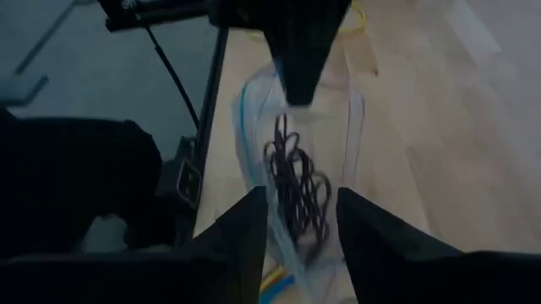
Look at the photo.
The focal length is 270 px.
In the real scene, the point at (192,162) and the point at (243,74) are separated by nineteen centimetres, point to point.
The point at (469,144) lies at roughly thirty-one centimetres from the camera.
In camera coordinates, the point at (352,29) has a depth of forty-seven centimetres.
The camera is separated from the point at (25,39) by two hundred twenty-four centimetres.
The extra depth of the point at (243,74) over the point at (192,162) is twelve centimetres.
